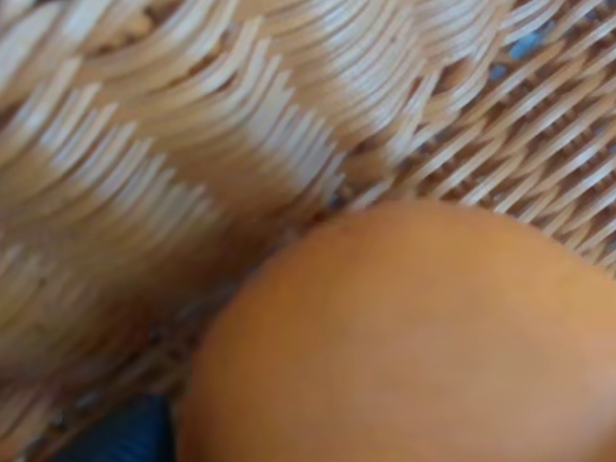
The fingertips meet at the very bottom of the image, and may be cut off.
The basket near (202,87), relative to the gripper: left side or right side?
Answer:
Left
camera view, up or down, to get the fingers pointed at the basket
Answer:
Up
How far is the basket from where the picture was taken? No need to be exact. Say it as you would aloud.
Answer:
Five inches
